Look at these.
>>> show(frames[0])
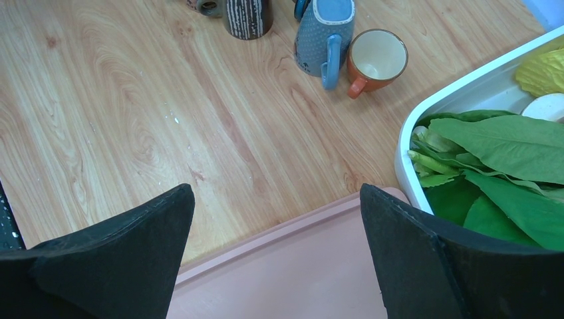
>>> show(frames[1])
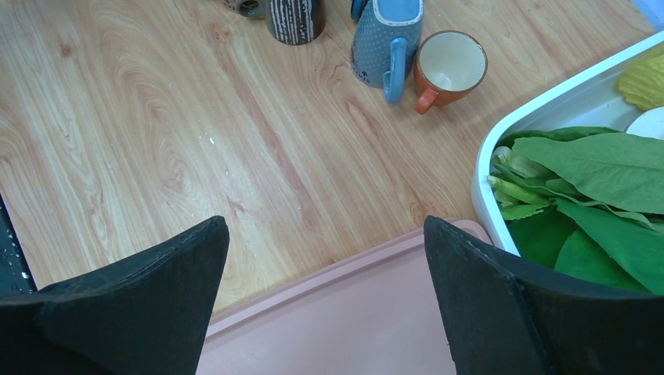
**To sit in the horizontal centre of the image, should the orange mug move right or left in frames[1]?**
left

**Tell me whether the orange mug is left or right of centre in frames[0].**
right

